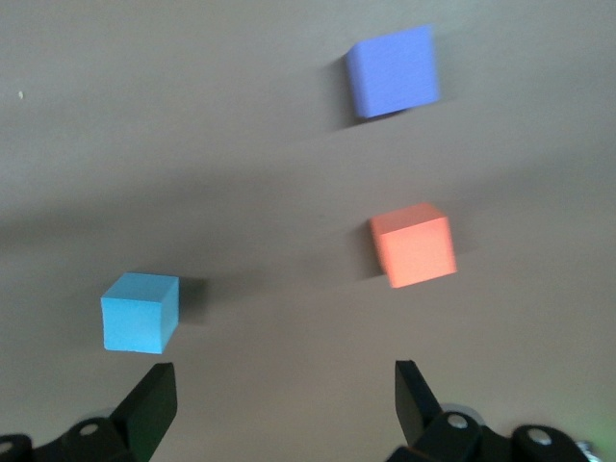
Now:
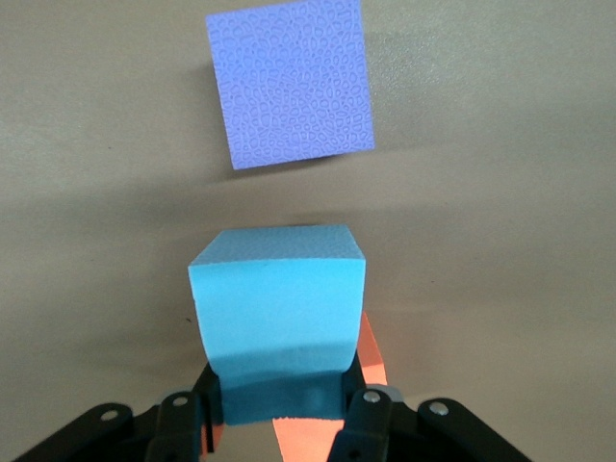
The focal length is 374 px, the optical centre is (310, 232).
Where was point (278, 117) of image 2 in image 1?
[395, 87]
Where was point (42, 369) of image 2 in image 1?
[239, 250]
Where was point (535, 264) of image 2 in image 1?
[526, 163]
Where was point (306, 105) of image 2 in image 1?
[408, 80]
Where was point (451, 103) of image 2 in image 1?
[472, 71]
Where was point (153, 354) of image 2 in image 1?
[303, 236]
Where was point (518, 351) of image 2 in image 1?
[519, 219]
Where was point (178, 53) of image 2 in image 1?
[321, 56]
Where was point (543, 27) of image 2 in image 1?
[523, 22]
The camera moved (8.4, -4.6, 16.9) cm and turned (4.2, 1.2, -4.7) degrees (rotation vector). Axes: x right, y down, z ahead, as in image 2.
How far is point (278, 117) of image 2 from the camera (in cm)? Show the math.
In image 1: (395, 87)
Lens distortion: small
Without the rotation = (395, 87) rotated by (-4.2, -1.2, 4.7) degrees = (395, 125)
Shift in x = 395 - 278 = 117 px
Pixels from centre = 395 - 310 = 85 px
Depth = (focal length · move right - pixels from centre · move ahead) / shift = (374 · 8.4 - 85 · 16.9) / 117 = (3141.6 - 1436.5) / 117 = 1705.1 / 117 = 14.6 cm
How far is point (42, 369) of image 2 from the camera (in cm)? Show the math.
In image 1: (239, 250)
Lens distortion: small
Without the rotation = (239, 250) rotated by (-4.2, -1.2, 4.7) degrees = (228, 271)
Shift in x = 228 - 42 = 186 px
Pixels from centre = 228 - 310 = -82 px
Depth = (focal length · move right - pixels from centre · move ahead) / shift = (374 · 8.4 - (-82) · 16.9) / 186 = (3141.6 - (-1385.8)) / 186 = 4527.4 / 186 = 24.3 cm
